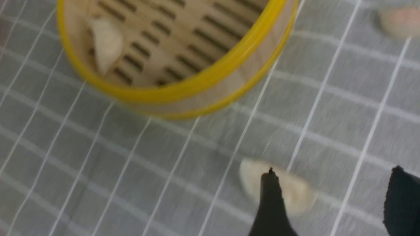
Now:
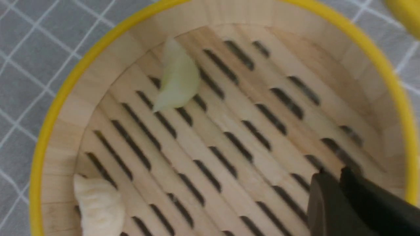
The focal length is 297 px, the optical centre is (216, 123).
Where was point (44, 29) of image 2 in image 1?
out of view
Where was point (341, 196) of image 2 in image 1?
on the gripper
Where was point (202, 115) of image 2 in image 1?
out of view
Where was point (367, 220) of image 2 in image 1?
on the gripper
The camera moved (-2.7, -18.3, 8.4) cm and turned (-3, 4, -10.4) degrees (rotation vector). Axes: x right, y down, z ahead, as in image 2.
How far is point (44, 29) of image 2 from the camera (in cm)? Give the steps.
Match in image 1: out of view, so can't triangulate
Estimated depth ~ 28.3 cm
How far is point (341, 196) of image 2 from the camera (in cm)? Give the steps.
Match in image 1: it moves with the camera, so can't triangulate
Estimated depth ~ 9.3 cm
